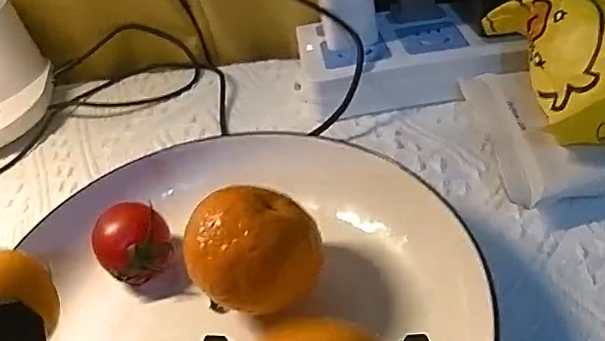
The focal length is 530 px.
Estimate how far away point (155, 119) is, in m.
0.297
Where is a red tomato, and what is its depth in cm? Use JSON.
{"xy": [133, 243], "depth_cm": 18.1}
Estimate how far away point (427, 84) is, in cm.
25.5
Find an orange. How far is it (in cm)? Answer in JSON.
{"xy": [252, 247], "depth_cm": 15.3}
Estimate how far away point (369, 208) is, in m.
0.189
